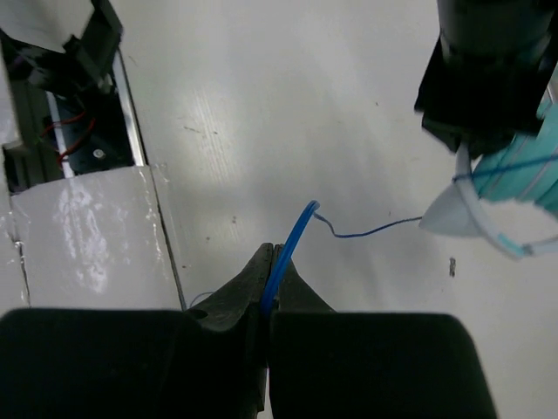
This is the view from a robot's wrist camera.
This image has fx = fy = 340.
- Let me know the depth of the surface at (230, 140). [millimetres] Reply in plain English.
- The surface at (230, 140) sits 456 mm from the camera.
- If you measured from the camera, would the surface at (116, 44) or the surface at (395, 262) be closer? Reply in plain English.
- Between the surface at (116, 44) and the surface at (395, 262), the one more in the foreground is the surface at (116, 44).
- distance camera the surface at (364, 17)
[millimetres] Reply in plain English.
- The camera's distance to the surface at (364, 17) comes out to 544 mm.
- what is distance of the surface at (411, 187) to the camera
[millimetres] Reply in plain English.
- The camera is separated from the surface at (411, 187) by 521 mm.
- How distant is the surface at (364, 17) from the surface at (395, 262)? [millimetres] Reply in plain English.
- The surface at (364, 17) lies at a distance from the surface at (395, 262) of about 387 mm.
